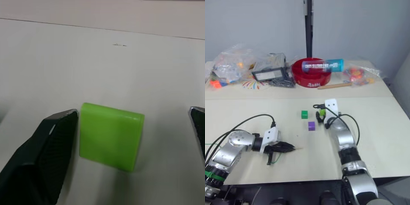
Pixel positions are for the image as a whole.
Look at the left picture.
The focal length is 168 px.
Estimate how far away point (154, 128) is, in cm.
9.7
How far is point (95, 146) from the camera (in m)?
0.080
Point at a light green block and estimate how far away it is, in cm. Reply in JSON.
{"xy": [110, 135], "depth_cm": 7.9}
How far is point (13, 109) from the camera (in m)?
0.108
